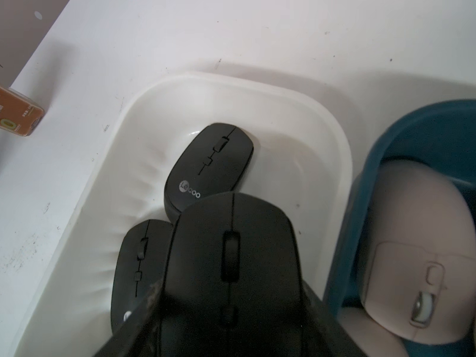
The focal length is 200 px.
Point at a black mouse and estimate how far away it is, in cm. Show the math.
Pixel: (209, 167)
Endpoints: (170, 221), (240, 128)
Apparent span = √((240 - 170)² + (221 - 128)²) = 116 px
Actual span ≈ 9.5 cm
Distance from the camera = focal length · actual span / apparent span = 200 · 9.5 / 116 = 16.4 cm
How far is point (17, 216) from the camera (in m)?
0.236
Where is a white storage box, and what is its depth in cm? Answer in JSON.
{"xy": [299, 171], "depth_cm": 17.2}
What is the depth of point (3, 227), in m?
0.236
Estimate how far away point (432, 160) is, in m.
0.138
